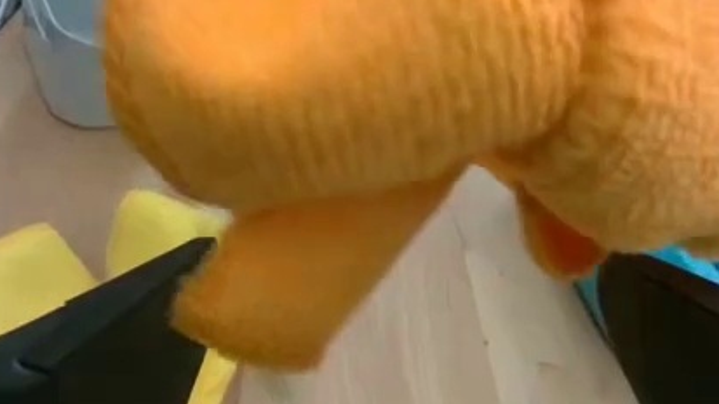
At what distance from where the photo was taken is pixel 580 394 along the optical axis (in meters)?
0.443

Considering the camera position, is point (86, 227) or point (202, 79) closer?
point (202, 79)

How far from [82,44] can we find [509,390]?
0.375 meters

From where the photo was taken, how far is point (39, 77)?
0.399m

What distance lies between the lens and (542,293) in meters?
0.506

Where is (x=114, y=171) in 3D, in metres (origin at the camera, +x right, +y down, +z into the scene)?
(-0.172, -0.022, 0.394)

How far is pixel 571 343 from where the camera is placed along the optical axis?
479 mm

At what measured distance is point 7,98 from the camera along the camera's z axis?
39.5 centimetres

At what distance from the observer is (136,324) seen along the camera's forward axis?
75mm

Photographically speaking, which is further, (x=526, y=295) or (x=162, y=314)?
(x=526, y=295)

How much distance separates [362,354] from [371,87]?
1.136 ft

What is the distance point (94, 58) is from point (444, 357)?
31.4 cm

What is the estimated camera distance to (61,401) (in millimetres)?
61

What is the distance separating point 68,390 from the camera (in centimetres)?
6.2

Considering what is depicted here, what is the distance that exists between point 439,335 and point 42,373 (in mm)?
382

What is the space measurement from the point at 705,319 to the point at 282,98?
65mm

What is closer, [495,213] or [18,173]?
[18,173]

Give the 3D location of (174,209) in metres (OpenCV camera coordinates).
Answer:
(-0.097, 0.004, 0.297)

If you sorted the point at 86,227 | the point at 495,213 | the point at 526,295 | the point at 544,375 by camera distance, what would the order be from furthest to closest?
the point at 495,213 → the point at 526,295 → the point at 544,375 → the point at 86,227

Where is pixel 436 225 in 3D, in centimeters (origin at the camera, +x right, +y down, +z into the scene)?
(6.8, 2.0, 50.8)

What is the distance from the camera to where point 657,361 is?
9.0cm

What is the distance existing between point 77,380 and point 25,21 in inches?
17.63

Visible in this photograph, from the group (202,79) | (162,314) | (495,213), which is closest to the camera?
(202,79)
